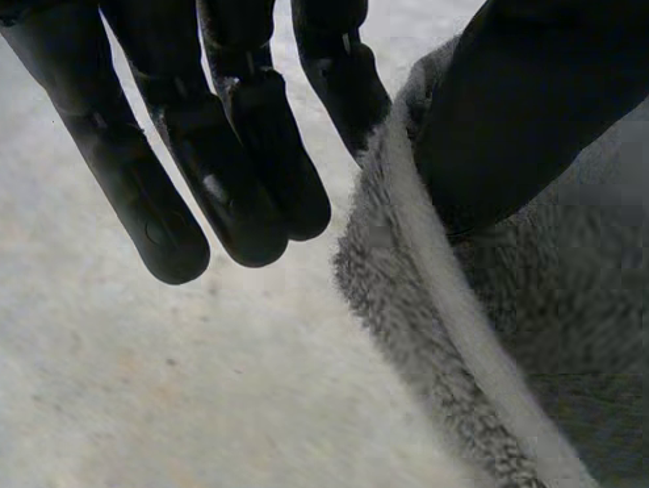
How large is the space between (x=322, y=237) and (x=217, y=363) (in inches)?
7.96

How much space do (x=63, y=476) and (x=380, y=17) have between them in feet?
2.426

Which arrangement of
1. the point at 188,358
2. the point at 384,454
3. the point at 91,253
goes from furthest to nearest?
the point at 91,253 > the point at 188,358 > the point at 384,454

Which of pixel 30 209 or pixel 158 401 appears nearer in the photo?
pixel 158 401

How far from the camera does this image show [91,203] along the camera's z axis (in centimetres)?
76.1

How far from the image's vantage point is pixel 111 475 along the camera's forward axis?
1.860 feet

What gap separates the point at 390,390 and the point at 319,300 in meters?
0.134

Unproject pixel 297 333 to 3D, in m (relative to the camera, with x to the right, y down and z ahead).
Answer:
(-0.032, 0.105, 0.601)

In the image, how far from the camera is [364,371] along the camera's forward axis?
0.565 meters

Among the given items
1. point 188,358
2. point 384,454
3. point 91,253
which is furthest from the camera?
point 91,253

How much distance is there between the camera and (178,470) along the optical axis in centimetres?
55.5

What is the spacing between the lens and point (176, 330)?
0.634 metres

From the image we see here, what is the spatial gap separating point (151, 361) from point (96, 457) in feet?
0.411

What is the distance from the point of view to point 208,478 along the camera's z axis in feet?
1.787

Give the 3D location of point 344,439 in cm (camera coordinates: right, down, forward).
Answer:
(2.1, 20.7, 53.6)

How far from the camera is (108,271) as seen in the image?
27.47 inches

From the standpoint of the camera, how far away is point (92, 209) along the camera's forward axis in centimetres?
75.5

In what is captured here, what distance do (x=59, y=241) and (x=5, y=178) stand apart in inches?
7.36

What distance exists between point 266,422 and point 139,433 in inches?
6.07

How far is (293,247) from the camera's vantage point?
655mm

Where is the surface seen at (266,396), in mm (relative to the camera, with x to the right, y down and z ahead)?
(-66, 173, 574)

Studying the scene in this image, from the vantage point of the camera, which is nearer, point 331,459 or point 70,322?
point 331,459

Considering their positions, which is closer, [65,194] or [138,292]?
[138,292]
